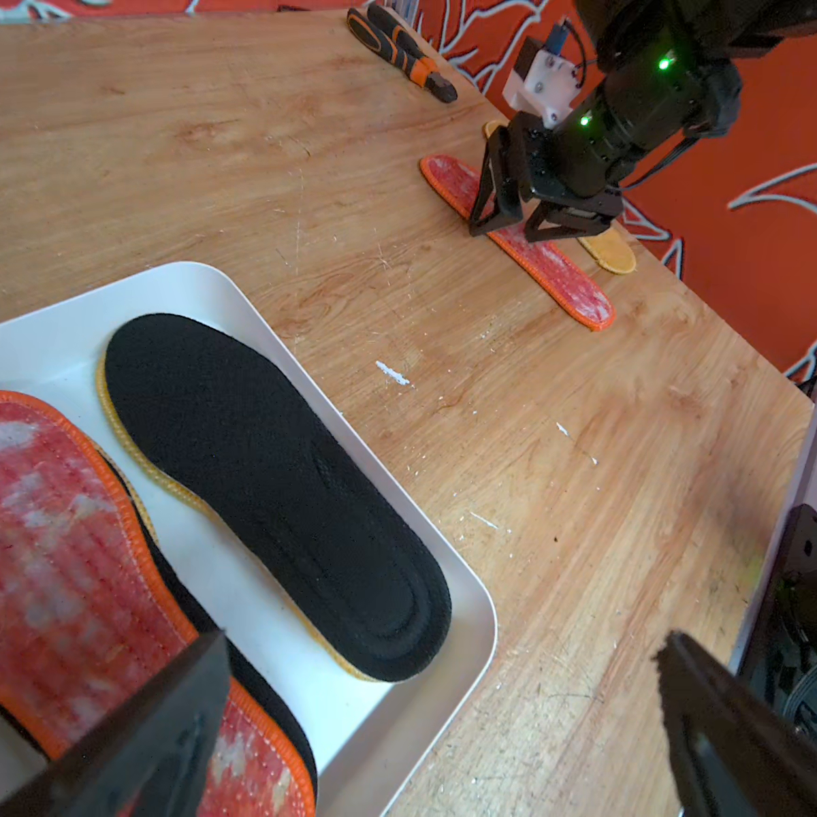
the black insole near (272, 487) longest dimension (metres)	0.234
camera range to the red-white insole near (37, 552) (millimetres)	189
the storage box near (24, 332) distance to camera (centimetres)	22.3
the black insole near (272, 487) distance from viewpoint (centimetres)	24.0
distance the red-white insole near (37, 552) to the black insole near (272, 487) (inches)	3.8
